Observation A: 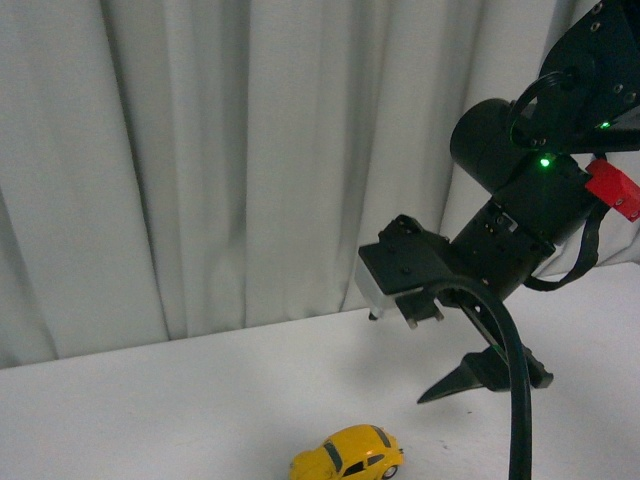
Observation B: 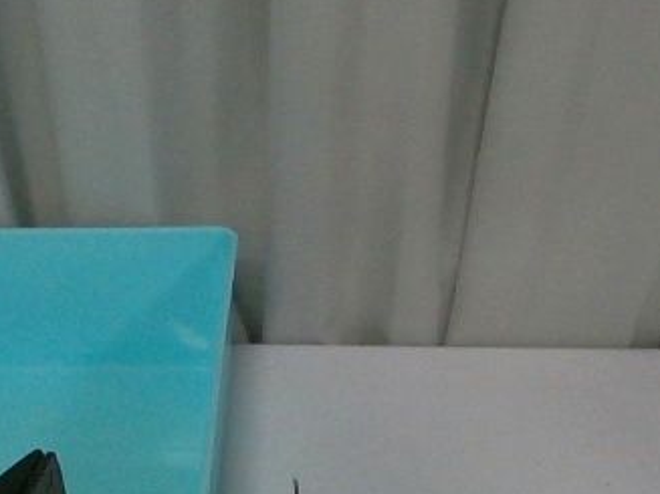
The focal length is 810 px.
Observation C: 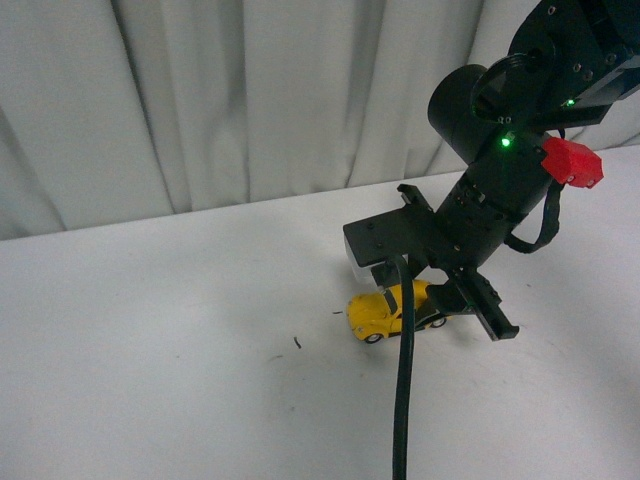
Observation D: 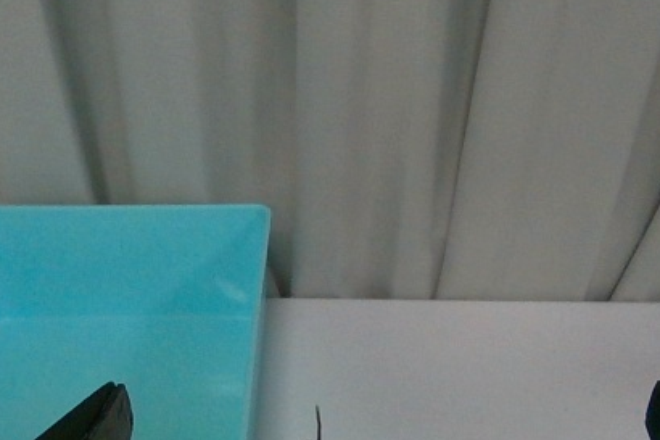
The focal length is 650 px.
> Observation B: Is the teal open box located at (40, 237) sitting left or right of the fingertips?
left
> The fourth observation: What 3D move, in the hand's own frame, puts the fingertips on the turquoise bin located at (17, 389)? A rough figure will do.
left 0.23 meters / down 0.25 meters / forward 0.27 meters
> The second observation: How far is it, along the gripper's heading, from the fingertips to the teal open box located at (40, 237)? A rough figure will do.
0.36 meters
